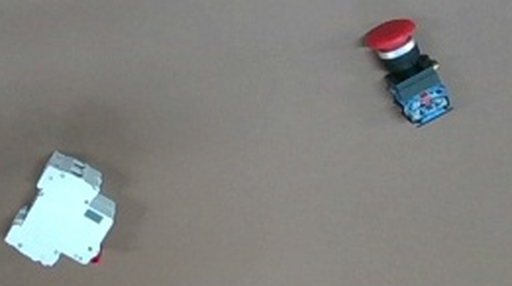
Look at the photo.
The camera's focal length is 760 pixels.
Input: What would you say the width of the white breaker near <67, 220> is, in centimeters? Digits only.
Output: 6.1
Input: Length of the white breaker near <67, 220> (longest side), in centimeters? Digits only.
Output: 8.6
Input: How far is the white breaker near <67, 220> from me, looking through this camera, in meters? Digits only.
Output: 0.587
